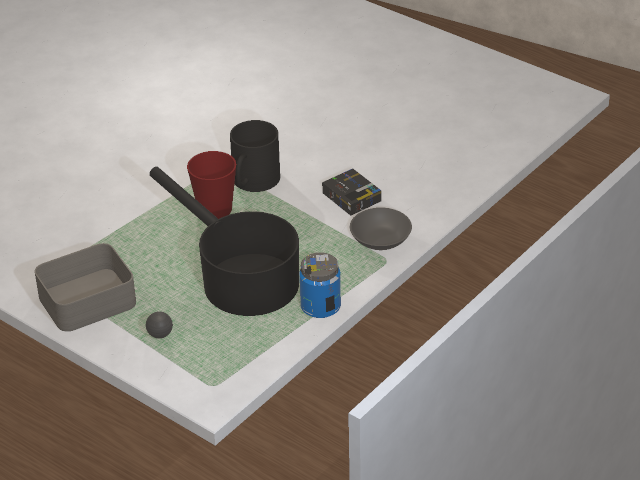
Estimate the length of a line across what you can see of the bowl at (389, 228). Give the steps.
True size: about 10.9 cm
Edge pixels: (350, 228), (411, 228)
Size in pixels = 411 - 350 = 61 px
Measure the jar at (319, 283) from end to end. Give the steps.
True size: about 11.0 cm
Edge pixels: (318, 252), (321, 317)
Size in pixels = sqrt((321 - 318)^2 + (317 - 252)^2) = 65 px
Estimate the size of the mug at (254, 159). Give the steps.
True size: about 13.4 cm
Edge pixels: (253, 120), (256, 191)
Size in pixels = sqrt((256 - 253)^2 + (191 - 120)^2) = 71 px
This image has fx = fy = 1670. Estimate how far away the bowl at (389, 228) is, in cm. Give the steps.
Distance from the camera = focal length * true size / size in pixels = 1670 * 10.9 / 61 = 298.4 cm
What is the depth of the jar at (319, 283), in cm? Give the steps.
Distance from the camera = focal length * true size / size in pixels = 1670 * 11.0 / 65 = 282.6 cm
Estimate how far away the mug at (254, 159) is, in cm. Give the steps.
Distance from the camera = focal length * true size / size in pixels = 1670 * 13.4 / 71 = 315.2 cm
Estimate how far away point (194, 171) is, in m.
3.04
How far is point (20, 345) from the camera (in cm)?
419.4
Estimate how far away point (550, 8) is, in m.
5.14
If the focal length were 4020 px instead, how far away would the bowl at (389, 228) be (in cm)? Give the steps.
Distance from the camera = focal length * true size / size in pixels = 4020 * 10.9 / 61 = 718.3 cm
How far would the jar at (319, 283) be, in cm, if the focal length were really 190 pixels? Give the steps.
Distance from the camera = focal length * true size / size in pixels = 190 * 11.0 / 65 = 32.2 cm
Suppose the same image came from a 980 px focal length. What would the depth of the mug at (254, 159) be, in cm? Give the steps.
Distance from the camera = focal length * true size / size in pixels = 980 * 13.4 / 71 = 185.0 cm
